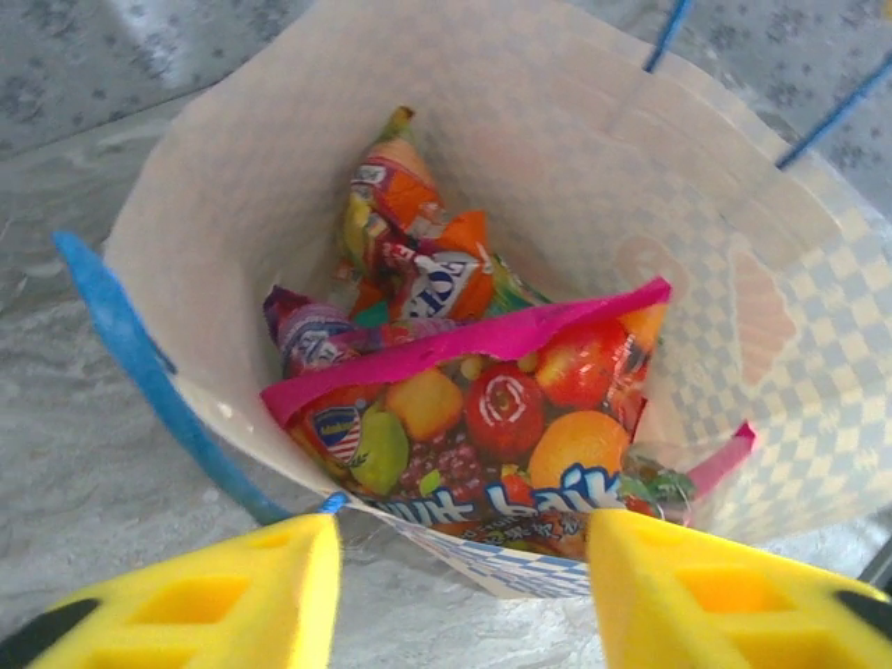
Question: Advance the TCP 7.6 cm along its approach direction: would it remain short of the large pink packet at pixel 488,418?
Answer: yes

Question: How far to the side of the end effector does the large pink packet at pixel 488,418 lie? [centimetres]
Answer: 1.3 right

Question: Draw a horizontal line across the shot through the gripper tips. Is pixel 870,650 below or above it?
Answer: below

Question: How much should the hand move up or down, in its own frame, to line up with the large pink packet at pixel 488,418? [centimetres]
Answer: 6.7 down

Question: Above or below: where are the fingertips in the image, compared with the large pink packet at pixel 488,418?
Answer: below

